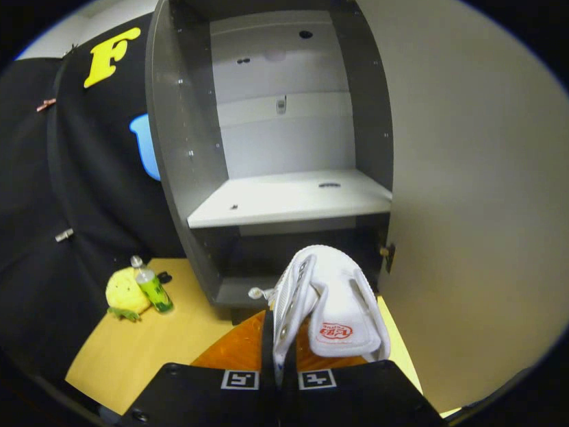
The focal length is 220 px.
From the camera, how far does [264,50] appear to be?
43.7 centimetres

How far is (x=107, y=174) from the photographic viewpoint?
62.4 centimetres

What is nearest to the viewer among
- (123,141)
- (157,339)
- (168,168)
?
(168,168)

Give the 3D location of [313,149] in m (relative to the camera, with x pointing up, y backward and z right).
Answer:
(0.197, -0.570, 0.078)

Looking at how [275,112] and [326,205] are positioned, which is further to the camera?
[275,112]

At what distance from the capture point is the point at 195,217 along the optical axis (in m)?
0.361

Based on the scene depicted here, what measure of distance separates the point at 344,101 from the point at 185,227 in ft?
1.716

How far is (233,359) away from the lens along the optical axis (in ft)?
0.253

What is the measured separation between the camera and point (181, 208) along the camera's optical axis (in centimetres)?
34.3

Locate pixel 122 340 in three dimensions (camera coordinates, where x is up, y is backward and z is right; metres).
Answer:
(-0.434, -0.399, -0.478)

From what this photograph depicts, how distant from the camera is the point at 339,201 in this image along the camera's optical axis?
352 mm

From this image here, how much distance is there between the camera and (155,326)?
1.569 ft

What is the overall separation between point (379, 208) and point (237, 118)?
44.6 centimetres

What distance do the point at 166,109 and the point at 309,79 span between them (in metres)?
0.386

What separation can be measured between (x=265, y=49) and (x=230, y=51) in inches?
3.89

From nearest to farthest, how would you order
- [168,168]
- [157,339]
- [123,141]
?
[168,168] → [157,339] → [123,141]

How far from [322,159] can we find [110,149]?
76.7cm

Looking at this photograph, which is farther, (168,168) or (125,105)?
(125,105)

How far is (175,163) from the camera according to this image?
1.090ft

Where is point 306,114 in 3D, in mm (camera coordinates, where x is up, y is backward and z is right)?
(301, -528, 59)

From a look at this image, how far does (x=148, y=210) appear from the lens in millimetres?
715

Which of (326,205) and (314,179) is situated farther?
(314,179)

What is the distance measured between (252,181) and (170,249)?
512 mm
